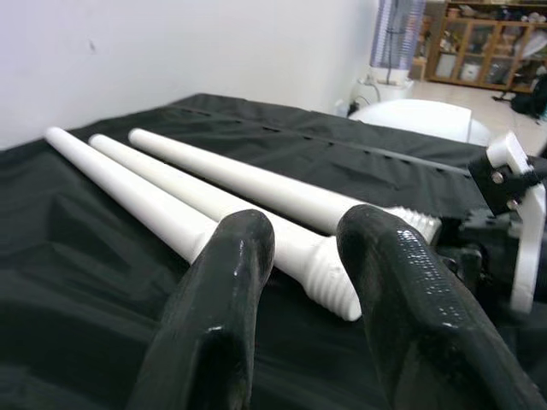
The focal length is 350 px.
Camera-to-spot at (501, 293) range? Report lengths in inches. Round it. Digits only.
8
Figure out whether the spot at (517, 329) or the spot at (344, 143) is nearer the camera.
spot at (517, 329)
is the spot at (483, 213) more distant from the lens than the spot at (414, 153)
no
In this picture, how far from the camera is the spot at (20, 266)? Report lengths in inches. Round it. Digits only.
9
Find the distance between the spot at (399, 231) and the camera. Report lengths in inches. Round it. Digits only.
3
